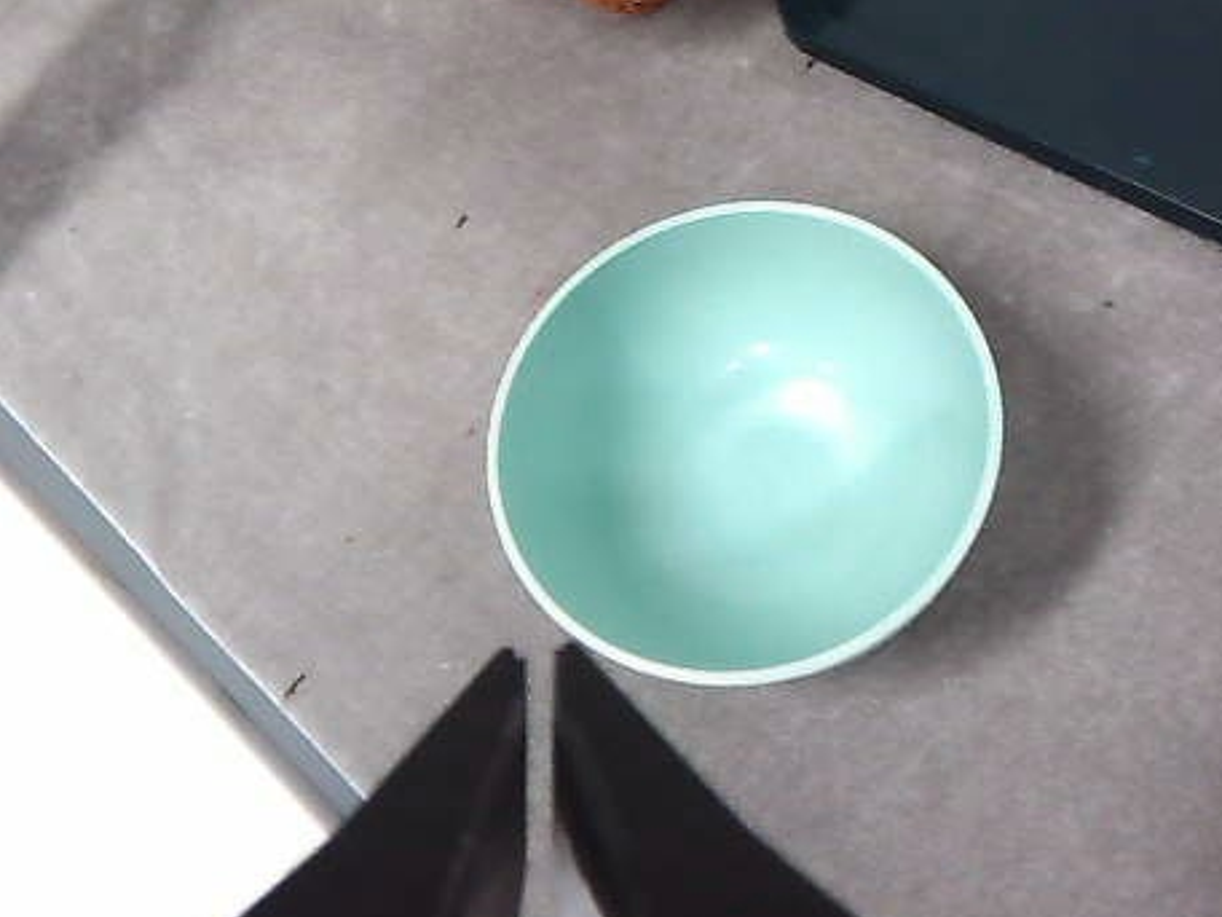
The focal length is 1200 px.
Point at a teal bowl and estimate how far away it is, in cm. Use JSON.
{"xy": [746, 424], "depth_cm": 33.7}
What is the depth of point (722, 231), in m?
0.313
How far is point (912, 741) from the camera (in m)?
0.292
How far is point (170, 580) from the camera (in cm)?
39.0
